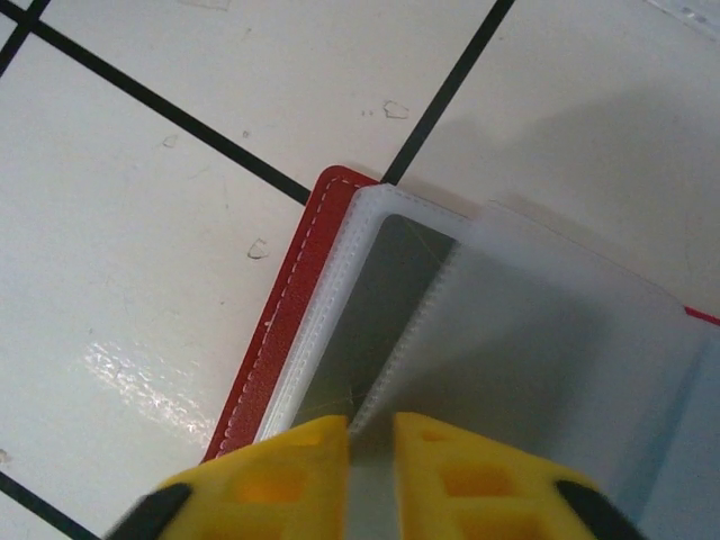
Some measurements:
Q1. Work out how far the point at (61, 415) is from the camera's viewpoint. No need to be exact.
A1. 109 millimetres

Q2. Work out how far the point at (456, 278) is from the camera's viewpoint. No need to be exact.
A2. 95 millimetres

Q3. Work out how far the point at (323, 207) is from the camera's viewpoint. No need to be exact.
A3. 104 millimetres

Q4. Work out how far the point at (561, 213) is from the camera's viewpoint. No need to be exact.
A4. 108 millimetres

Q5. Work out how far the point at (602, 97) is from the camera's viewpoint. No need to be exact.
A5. 108 millimetres

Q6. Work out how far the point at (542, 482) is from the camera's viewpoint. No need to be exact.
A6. 63 millimetres

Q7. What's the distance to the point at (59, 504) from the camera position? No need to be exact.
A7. 108 millimetres

